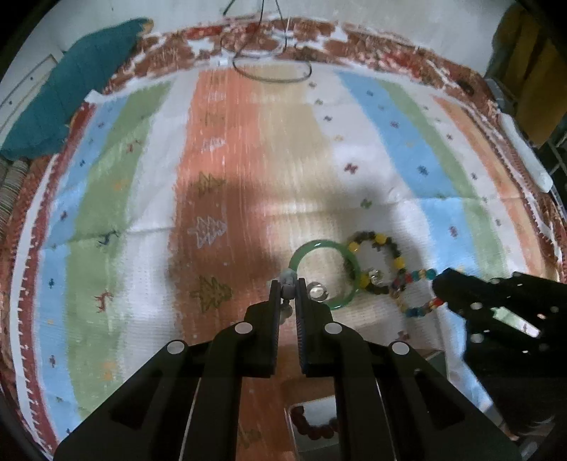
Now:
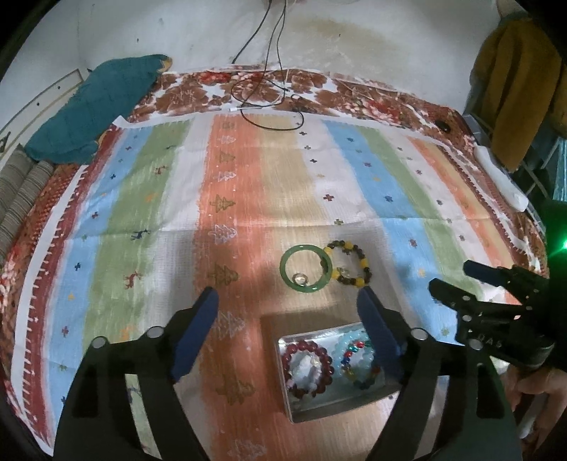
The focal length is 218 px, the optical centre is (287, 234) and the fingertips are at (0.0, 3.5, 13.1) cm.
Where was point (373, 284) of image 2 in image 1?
[411, 293]
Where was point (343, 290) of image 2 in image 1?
[374, 304]
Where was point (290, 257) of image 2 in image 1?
[303, 259]
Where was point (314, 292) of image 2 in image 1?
[337, 308]
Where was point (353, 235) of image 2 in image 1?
[385, 224]
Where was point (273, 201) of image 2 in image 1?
[277, 176]
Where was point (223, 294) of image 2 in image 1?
[212, 321]
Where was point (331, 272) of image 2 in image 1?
[358, 278]
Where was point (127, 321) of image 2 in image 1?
[106, 355]
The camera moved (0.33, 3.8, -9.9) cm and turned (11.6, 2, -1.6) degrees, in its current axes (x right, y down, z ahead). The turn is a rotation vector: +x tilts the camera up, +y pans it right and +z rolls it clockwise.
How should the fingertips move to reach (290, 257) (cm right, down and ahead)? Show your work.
Match in image 1: (303, 259)
Lens distortion: small
With the camera's turn undone = (303, 259) rotated by (-11.6, -2, 1.6) degrees = (295, 306)
Parallax in y = 306 - 257 = 49 px
Pixels from centre = 306 - 234 = 72 px
Depth = (focal length * move down - pixels from centre * move ahead) / parallax = (218 * 3.8 - 72 * (-9.9)) / 49 = (828.4 - (-712.8)) / 49 = 1541.2 / 49 = 31.5 cm
Right of the camera = (x - centre x) * depth / focal length = (290 - 287) * 31.5 / 218 = 0.4 cm
Down from the camera = (y - centre y) * depth / focal length = (257 - 234) * 31.5 / 218 = 3.3 cm
From the fingertips = (right, down, depth) - fingertips = (0.4, 3.3, 31.5) - (0.0, 3.5, 13.1) = (0.4, -0.2, 18.4) cm
Between the fingers? no
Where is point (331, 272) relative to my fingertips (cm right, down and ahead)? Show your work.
Match in image 1: (358, 278)
Lens distortion: small
With the camera's turn undone = (358, 278) rotated by (-11.6, -2, 1.6) degrees = (352, 328)
Parallax in y = 328 - 272 = 56 px
Pixels from centre = 328 - 234 = 94 px
Depth = (focal length * move down - pixels from centre * move ahead) / parallax = (218 * 3.8 - 94 * (-9.9)) / 56 = (828.4 - (-930.6)) / 56 = 1759 / 56 = 31.4 cm
Right of the camera ~ 6.5 cm
Down from the camera ~ 5.7 cm
From the fingertips = (right, down, depth) - fingertips = (6.5, 5.7, 31.4) - (0.0, 3.5, 13.1) = (6.5, 2.2, 18.3) cm
Between the fingers? no
